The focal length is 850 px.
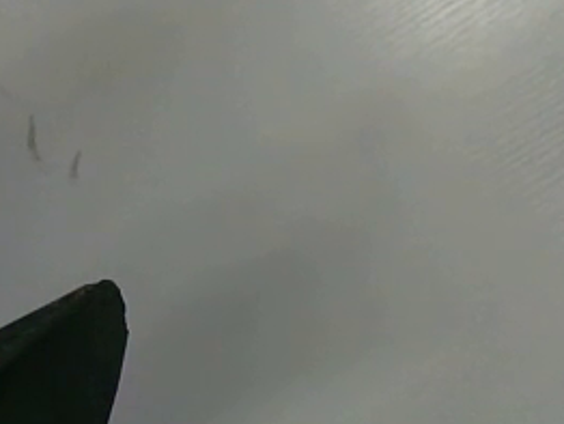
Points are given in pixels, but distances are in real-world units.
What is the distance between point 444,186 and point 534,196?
0.04 metres

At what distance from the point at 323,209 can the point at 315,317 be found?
0.136 ft

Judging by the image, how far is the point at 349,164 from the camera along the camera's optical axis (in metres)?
0.31

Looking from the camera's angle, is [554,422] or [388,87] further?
[554,422]

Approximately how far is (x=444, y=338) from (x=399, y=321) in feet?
0.06

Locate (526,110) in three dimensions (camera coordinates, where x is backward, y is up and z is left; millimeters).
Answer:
(-301, 37, -90)

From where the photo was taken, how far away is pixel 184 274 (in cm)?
31.9

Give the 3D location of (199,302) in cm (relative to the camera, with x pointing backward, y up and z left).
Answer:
(-32.1, -3.3, 3.0)

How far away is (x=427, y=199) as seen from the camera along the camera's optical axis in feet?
1.01

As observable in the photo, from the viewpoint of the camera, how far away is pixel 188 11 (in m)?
0.30

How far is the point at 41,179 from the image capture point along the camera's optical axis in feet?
1.03

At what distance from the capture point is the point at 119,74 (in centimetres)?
30.5

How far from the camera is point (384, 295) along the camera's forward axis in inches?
12.50

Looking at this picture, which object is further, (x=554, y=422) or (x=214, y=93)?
(x=554, y=422)

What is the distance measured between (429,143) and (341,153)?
32mm

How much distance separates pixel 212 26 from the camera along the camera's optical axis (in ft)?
0.98

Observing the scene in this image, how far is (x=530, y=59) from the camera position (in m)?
0.30

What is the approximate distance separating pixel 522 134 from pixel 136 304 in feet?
0.51

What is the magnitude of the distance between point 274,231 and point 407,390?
82 millimetres

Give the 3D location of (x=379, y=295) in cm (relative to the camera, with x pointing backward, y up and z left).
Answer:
(-31.8, -3.2, -3.7)
